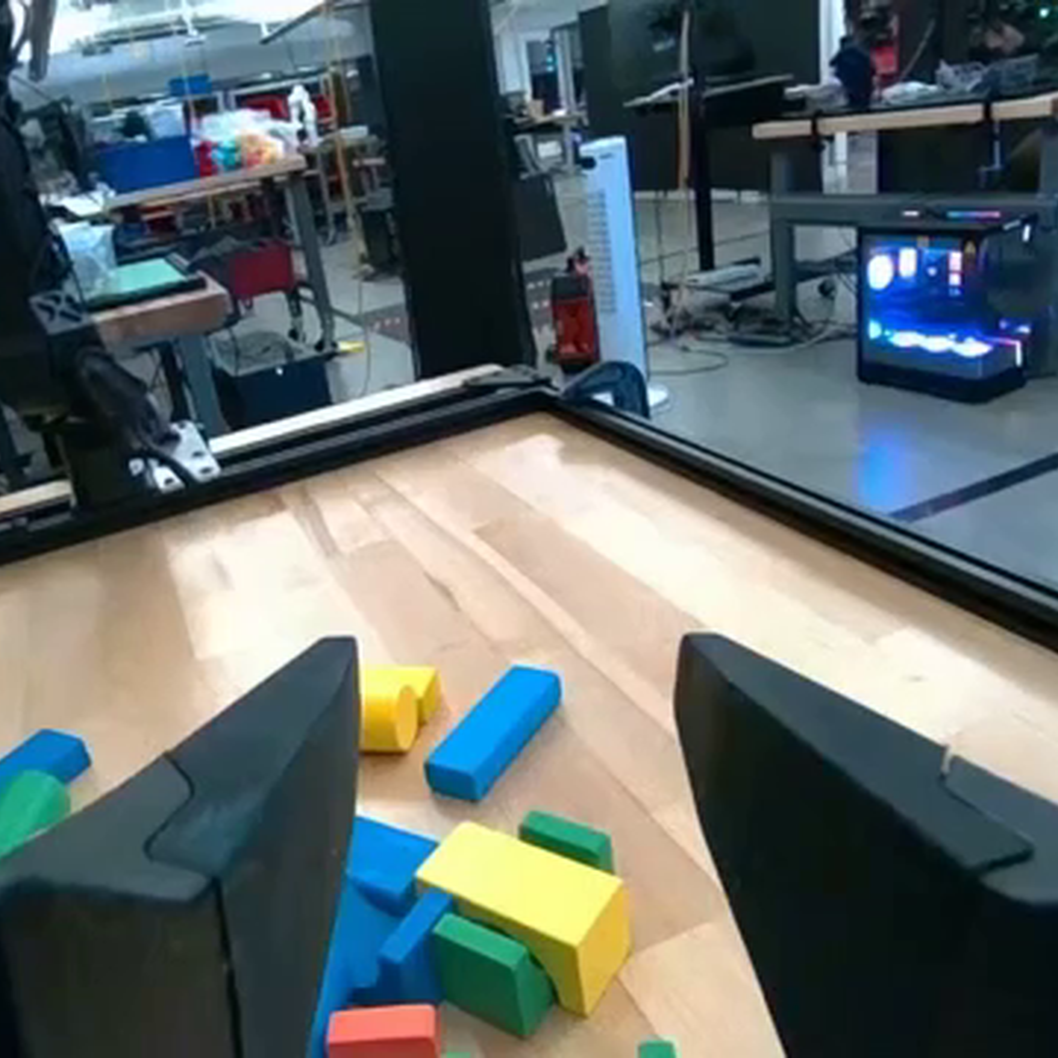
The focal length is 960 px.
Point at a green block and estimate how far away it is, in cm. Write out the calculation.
Position in the image: (498, 985)
Edges: (434, 948), (549, 1006)
Span in the image = sqrt((549 - 434)**2 + (1006 - 948)**2) = 129 px
True span ~ 3.8 cm
Depth = focal length * true span / span in the image = 960 * 3.8 / 129 = 28.3 cm
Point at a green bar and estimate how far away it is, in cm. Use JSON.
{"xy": [27, 809], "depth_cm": 38.6}
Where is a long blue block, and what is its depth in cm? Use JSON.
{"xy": [477, 750], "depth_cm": 38.4}
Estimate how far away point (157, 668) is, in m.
0.53
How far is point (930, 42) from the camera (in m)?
3.16
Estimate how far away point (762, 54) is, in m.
3.81
